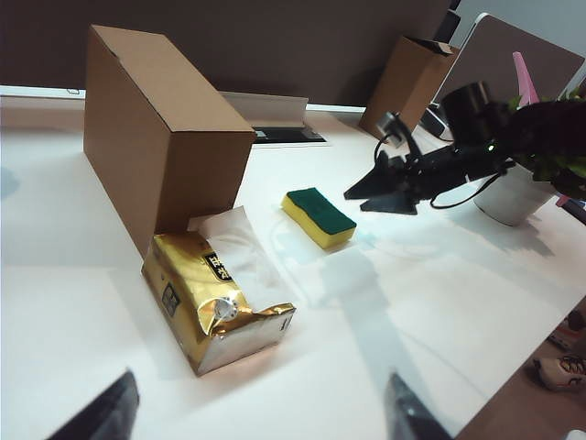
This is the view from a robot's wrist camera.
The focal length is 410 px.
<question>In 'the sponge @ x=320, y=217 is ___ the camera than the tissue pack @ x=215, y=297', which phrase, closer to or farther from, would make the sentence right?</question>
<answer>farther from</answer>
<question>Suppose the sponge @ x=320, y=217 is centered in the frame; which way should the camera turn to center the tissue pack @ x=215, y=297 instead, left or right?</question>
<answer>left</answer>
